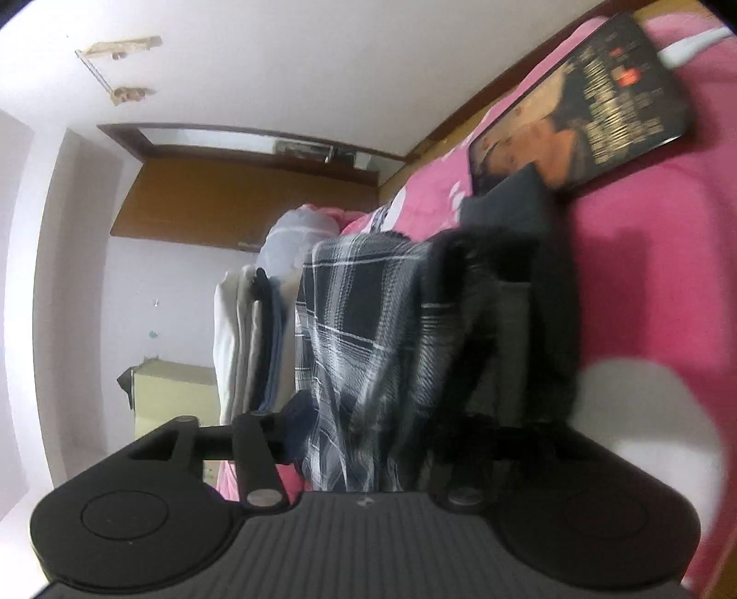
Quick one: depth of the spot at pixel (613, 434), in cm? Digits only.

9.7

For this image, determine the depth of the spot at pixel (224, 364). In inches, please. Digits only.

14.1

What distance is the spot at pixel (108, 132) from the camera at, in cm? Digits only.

165.1

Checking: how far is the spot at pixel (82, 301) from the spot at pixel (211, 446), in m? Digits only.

3.204

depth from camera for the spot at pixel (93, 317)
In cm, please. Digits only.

226.2

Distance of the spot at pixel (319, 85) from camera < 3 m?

Yes

